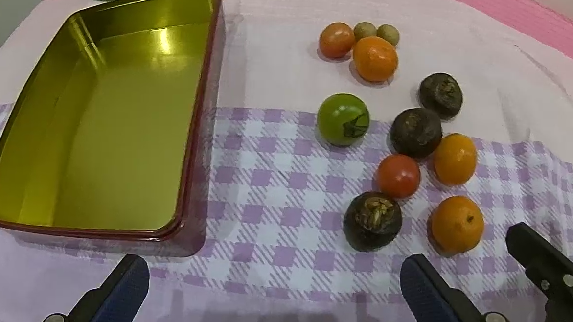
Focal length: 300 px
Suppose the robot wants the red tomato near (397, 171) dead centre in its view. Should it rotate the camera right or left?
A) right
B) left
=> A) right
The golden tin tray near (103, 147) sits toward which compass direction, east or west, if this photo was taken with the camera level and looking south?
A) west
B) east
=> B) east
